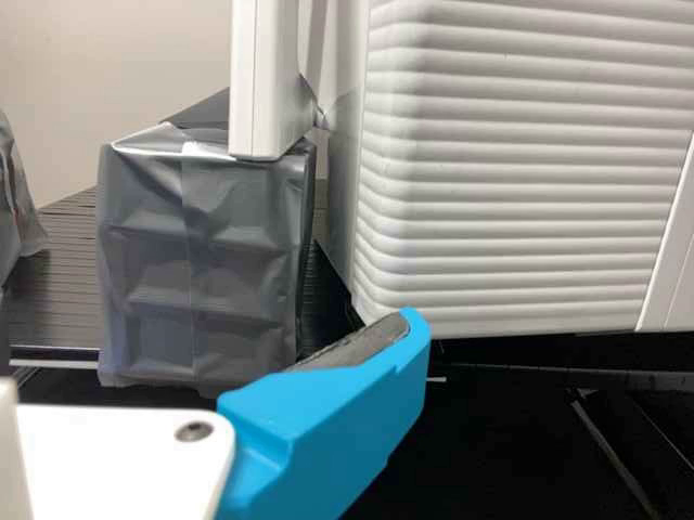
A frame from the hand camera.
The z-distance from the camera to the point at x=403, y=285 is 19.1 cm.
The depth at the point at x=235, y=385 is 23.2 cm.
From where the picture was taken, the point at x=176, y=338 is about 22.3 cm away.
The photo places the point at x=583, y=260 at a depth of 19.5 cm.
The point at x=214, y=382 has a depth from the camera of 23.1 cm.
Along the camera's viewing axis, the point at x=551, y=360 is 27.1 cm out.
